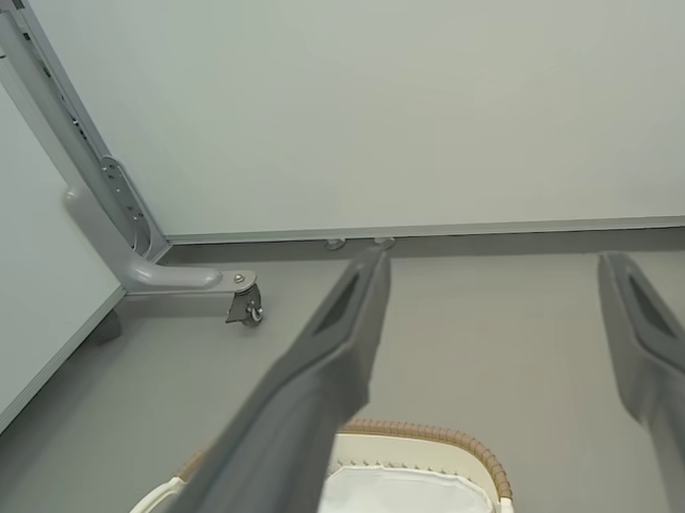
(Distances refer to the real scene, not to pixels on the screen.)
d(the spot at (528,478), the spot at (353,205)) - 0.472 m
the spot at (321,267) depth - 0.947 m
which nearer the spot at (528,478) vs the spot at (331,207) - the spot at (528,478)
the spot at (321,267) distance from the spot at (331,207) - 0.136 m
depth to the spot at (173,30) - 0.748 m
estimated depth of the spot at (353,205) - 0.840 m
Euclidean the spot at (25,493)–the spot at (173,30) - 0.615 m
